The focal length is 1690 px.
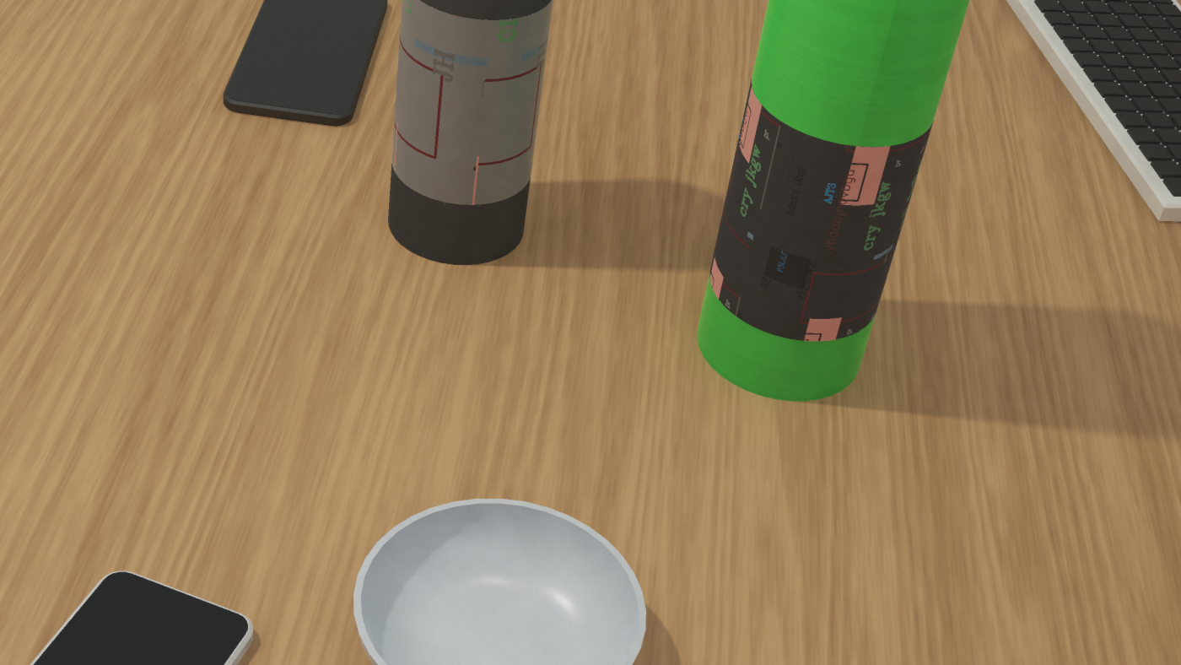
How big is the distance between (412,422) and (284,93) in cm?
28.8

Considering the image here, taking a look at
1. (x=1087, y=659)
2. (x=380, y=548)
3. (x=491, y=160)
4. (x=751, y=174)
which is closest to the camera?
(x=380, y=548)

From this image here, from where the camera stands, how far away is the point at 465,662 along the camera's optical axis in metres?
0.701

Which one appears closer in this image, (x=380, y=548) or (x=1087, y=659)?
(x=380, y=548)

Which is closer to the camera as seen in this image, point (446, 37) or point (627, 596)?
point (627, 596)

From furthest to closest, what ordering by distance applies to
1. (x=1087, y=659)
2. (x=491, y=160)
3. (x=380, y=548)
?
1. (x=491, y=160)
2. (x=1087, y=659)
3. (x=380, y=548)

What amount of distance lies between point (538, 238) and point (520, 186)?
0.048m

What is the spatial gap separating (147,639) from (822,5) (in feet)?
1.277

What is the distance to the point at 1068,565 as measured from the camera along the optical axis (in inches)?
31.41

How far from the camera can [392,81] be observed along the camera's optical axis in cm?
105.6

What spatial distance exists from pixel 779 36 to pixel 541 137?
289 millimetres

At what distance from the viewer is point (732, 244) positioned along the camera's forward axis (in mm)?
834

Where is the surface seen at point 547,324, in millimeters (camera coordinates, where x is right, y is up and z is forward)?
(-22, 4, 888)

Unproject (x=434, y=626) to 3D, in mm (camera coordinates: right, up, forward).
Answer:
(-66, -124, 714)

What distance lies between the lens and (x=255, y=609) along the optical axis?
71.4cm

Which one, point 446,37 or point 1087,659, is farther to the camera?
point 446,37

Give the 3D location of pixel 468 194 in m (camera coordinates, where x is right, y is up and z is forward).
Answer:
(-0.064, 0.072, 0.889)

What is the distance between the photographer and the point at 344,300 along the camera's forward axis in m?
0.882

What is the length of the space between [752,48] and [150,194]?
429 millimetres

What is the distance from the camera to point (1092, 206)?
104.7cm

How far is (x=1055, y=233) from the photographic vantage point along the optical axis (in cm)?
101.8

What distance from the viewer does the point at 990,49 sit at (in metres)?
1.191

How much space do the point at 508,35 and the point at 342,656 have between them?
12.45 inches
